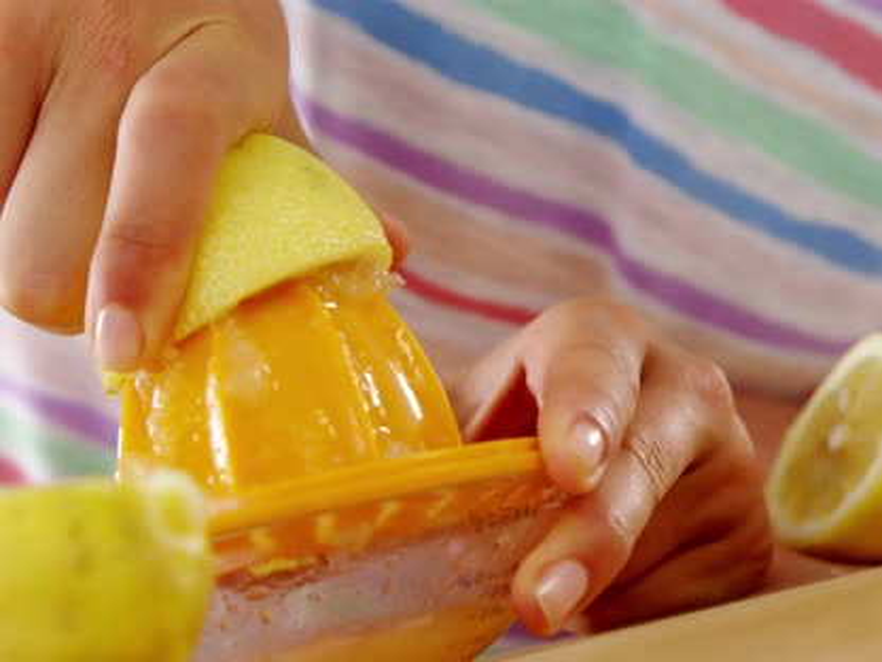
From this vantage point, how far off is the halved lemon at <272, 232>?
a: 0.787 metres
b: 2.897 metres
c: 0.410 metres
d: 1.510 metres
c: 0.410 metres
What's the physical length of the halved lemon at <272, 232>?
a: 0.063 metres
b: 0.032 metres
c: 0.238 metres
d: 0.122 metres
a: 0.063 metres
